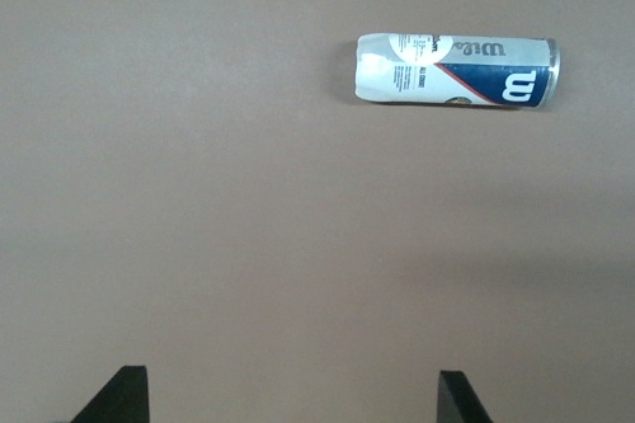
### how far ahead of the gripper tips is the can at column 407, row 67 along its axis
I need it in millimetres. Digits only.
386

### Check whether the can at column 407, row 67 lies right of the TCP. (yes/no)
yes

